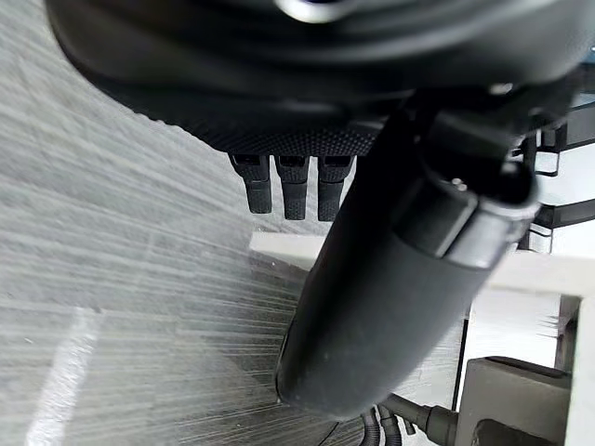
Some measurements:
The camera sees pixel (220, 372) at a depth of 758 mm.
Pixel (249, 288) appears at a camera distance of 810 mm.
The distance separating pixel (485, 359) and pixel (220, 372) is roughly 638 mm.
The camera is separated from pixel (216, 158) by 705 mm.
